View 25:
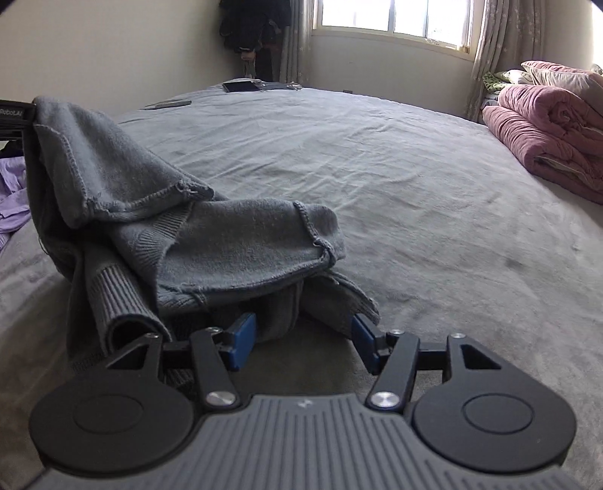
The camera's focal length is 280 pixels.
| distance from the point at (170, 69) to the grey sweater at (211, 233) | 213.7 centimeters |
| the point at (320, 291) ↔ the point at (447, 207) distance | 29.1 centimeters |
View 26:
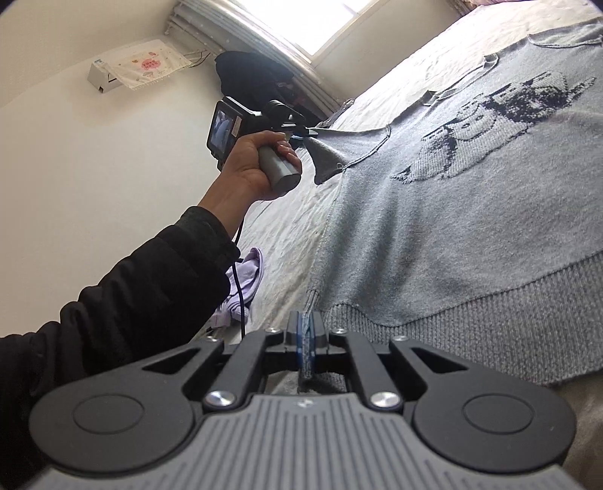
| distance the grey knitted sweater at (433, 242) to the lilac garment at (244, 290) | 37.3 centimeters |
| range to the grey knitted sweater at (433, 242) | 21.5 centimeters |
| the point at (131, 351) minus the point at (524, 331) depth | 14.4 centimeters |
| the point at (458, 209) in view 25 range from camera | 36.2 centimeters |
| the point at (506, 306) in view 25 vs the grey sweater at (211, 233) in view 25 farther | the point at (506, 306) in view 25 |
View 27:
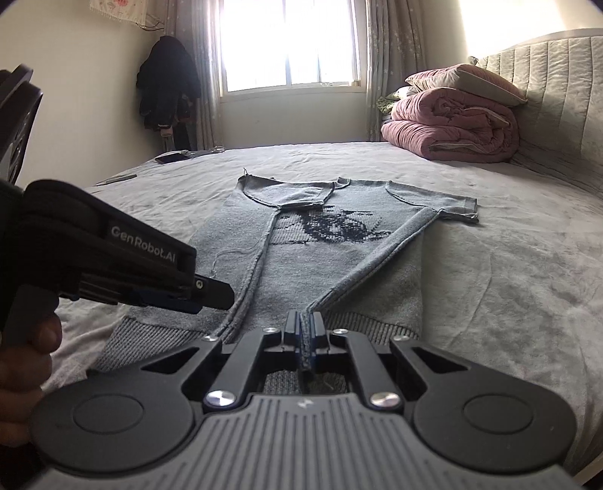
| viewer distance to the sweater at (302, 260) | 27.8 centimeters |
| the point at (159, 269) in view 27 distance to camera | 10.1 centimeters |
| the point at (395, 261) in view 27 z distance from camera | 23.6 centimeters |
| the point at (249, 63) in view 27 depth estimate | 235.6 centimeters |
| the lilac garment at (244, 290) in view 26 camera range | 50.7 centimeters |
